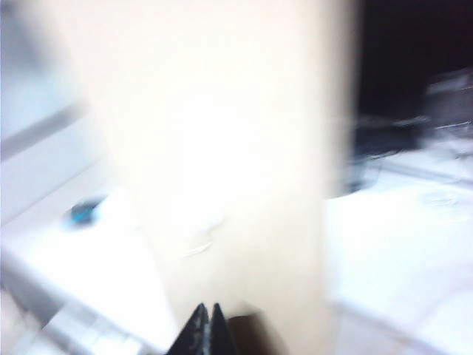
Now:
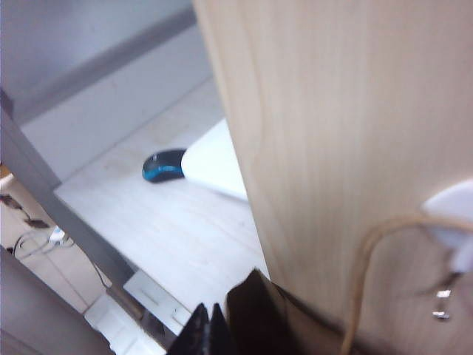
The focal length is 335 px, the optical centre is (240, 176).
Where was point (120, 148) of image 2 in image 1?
[51, 197]
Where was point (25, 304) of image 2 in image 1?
out of view
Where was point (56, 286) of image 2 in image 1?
out of view
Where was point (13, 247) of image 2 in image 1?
out of view
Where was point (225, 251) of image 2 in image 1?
[138, 269]
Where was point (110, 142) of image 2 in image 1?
[42, 192]
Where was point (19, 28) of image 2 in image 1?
out of view
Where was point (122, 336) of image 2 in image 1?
out of view
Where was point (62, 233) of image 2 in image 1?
out of view
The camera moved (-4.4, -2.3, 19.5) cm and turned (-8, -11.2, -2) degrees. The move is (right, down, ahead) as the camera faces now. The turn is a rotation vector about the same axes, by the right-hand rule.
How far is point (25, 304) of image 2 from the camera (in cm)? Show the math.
In image 1: out of view, so can't triangulate
Estimated depth ≈ 64.3 cm
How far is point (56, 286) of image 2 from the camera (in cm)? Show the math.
In image 1: out of view, so can't triangulate
Estimated depth ≈ 132.5 cm
